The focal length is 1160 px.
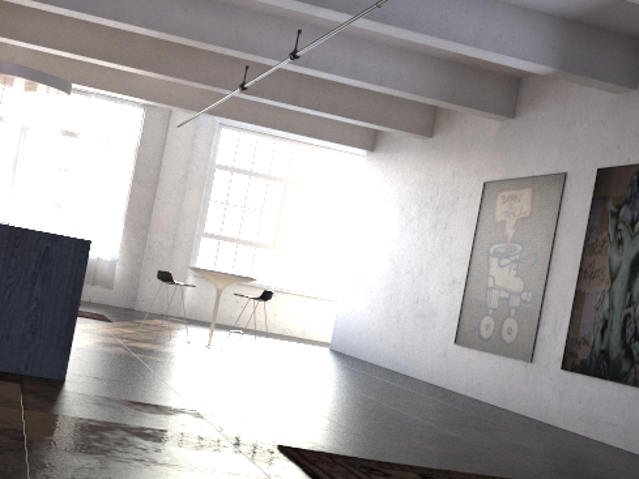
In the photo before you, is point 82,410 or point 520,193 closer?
point 82,410

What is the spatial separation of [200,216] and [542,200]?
1019 centimetres

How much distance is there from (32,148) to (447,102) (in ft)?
31.7

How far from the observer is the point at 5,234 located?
303 inches

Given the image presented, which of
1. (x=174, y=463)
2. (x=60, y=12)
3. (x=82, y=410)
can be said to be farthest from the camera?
(x=60, y=12)

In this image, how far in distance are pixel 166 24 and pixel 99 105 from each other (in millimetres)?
8478

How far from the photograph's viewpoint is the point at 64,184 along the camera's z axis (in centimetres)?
2134

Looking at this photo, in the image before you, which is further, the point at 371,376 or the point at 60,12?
the point at 371,376

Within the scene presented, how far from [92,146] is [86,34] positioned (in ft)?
18.7

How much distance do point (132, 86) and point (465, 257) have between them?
6.80m

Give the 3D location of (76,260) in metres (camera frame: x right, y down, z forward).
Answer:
(-1.63, 0.14, 7.82)

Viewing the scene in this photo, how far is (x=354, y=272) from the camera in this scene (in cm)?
1953

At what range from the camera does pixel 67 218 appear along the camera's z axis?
21335 millimetres

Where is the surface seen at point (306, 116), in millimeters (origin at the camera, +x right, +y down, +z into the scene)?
(-217, -2058, 19563)

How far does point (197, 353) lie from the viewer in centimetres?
1290

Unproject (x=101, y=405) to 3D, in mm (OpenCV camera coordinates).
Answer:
(-1290, 984, 6866)

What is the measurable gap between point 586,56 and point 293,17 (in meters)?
3.66

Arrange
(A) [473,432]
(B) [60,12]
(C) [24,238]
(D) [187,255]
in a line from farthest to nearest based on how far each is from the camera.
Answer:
(D) [187,255]
(B) [60,12]
(A) [473,432]
(C) [24,238]

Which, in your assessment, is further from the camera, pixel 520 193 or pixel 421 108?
pixel 421 108

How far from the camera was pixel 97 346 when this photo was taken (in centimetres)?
1123

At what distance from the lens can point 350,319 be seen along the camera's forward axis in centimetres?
1923

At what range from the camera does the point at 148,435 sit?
600 cm

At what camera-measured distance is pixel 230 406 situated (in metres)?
8.06
